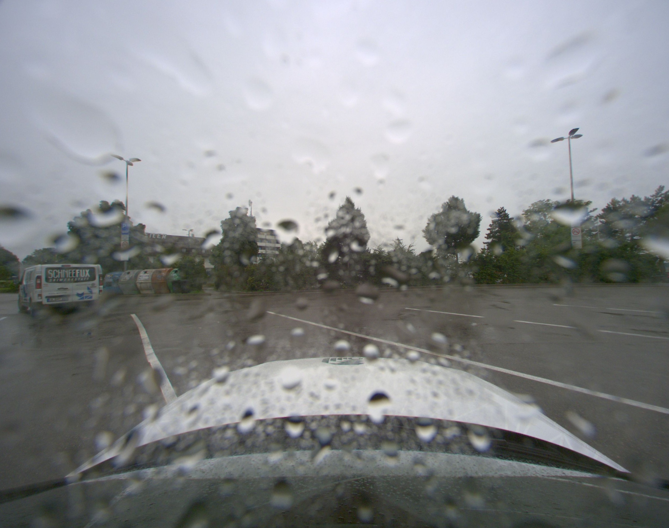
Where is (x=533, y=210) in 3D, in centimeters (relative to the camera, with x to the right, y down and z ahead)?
(3551, -934, 4576)

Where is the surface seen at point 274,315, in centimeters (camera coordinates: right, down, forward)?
(-209, 170, 805)

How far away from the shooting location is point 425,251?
17.5 meters

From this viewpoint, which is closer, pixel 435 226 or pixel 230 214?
pixel 435 226

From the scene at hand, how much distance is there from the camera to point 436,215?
1778 cm

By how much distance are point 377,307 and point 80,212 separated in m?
25.3

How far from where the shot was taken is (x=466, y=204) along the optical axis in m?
18.3

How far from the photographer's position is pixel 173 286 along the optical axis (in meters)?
16.3

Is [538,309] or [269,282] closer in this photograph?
[538,309]

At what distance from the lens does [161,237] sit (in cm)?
6406

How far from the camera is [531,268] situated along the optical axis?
1685 cm

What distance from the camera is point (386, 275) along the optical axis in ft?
57.1

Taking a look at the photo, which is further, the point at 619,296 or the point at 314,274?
the point at 314,274

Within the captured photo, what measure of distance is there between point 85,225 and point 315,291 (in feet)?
59.9

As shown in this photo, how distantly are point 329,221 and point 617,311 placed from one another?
14513 mm

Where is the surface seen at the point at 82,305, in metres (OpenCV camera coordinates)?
(-10.11, 1.69, 9.85)

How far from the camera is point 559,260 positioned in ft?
55.4

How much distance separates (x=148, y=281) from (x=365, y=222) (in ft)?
50.7

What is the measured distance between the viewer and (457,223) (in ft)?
55.6

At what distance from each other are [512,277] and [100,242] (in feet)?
98.3

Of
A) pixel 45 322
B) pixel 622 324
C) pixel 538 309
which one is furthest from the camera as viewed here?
pixel 45 322

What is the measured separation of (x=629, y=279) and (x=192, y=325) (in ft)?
95.7

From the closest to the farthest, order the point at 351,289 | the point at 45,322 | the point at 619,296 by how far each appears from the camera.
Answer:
the point at 45,322
the point at 619,296
the point at 351,289
